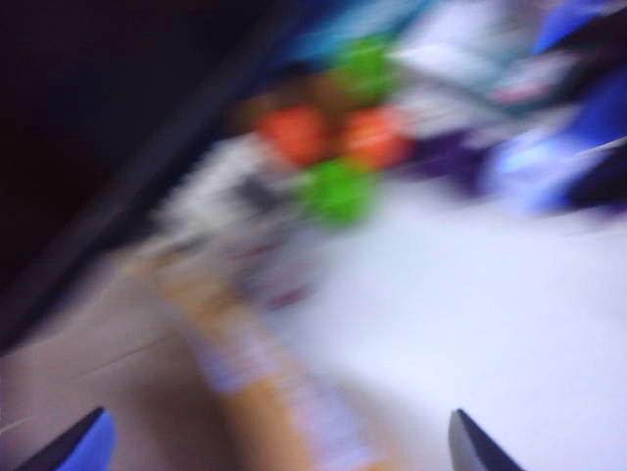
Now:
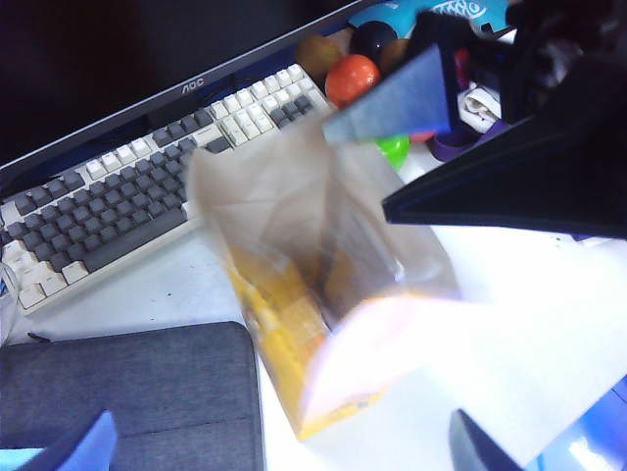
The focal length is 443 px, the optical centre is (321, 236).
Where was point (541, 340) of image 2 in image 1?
[592, 376]
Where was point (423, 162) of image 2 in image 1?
[404, 185]
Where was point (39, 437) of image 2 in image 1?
out of view
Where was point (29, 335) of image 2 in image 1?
out of view
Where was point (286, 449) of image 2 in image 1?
out of view
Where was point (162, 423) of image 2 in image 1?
out of view
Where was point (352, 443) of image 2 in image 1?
out of view
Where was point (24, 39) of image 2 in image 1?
out of view
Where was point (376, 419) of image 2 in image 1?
out of view
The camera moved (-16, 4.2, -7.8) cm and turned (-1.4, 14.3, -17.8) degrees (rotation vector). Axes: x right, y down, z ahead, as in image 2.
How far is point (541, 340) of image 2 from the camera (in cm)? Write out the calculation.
Match in image 1: (592, 376)
Lens distortion: small
With the camera's turn undone = (592, 376) rotated by (1.4, -14.3, 17.8) degrees = (412, 404)
Parallax in x = 412 - 541 = -129 px
Pixels from centre = 412 - 321 = 91 px
Depth = (focal length * move right - pixels from centre * move ahead) / parallax = (443 * (-16) - 91 * (-7.8)) / (-129) = (-7088 - (-709.8)) / (-129) = -6378.2 / (-129) = 49.4 cm
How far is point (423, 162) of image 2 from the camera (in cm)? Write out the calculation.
Match in image 1: (404, 185)
Lens distortion: small
With the camera's turn undone = (404, 185) rotated by (1.4, -14.3, 17.8) degrees = (307, 186)
Parallax in x = 307 - 423 = -116 px
Pixels from centre = 307 - 321 = -14 px
Depth = (focal length * move right - pixels from centre * move ahead) / parallax = (443 * (-16) - (-14) * (-7.8)) / (-116) = (-7088 - 109.2) / (-116) = -7197.2 / (-116) = 62.0 cm
